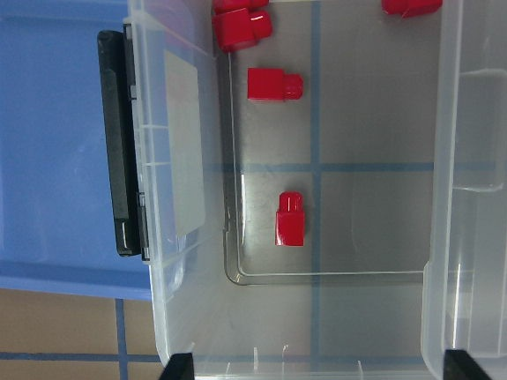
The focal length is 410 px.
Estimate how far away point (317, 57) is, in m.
0.448
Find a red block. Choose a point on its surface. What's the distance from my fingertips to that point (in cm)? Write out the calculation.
Where the fingertips would meet: at (316, 359), depth ≈ 16.0 cm
Red block: at (291, 218), depth ≈ 44.0 cm
Forward = object depth - fingertip depth = 44.0 - 16.0 = 28.0 cm
Right of the fingertips ≈ -0.5 cm
Down from the fingertips ≈ -5.2 cm
Straight-line distance = √(forward² + right² + down²) = √(28.0² + (-0.5)² + (-5.2)²) = 28.5 cm
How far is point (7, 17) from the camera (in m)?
0.454
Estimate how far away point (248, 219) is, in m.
0.479
